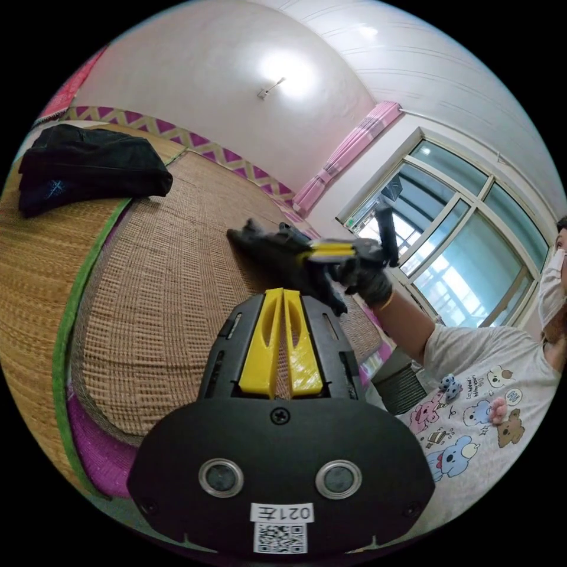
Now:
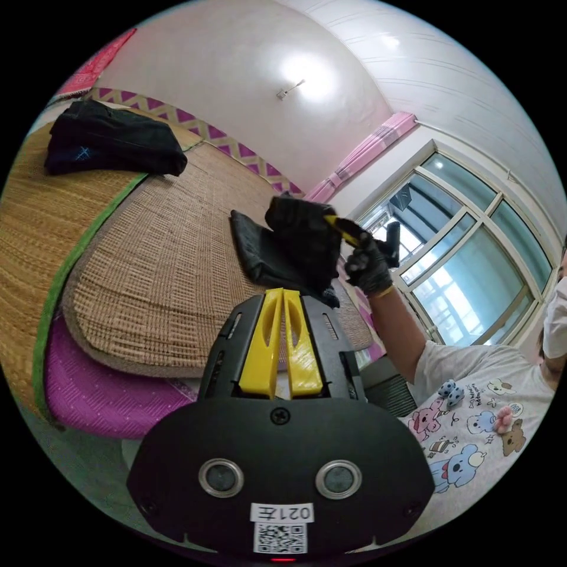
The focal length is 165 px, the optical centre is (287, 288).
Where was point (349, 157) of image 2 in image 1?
[336, 152]
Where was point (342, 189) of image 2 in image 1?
[332, 185]
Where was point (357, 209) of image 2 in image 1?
[350, 204]
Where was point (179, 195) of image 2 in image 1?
[169, 220]
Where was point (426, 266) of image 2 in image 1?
[424, 256]
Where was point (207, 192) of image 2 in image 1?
[199, 210]
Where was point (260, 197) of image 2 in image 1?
[252, 204]
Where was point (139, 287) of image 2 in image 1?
[151, 350]
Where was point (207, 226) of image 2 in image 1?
[205, 252]
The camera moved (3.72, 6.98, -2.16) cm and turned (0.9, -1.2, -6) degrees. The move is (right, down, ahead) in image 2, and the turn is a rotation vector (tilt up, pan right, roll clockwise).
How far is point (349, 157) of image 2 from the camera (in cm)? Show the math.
Same point in image 1: (336, 152)
Lens distortion: too large to triangulate
Depth ≈ 173.0 cm
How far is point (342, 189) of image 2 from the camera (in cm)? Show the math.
Same point in image 1: (332, 185)
Lens distortion: too large to triangulate
Depth ≈ 195.4 cm
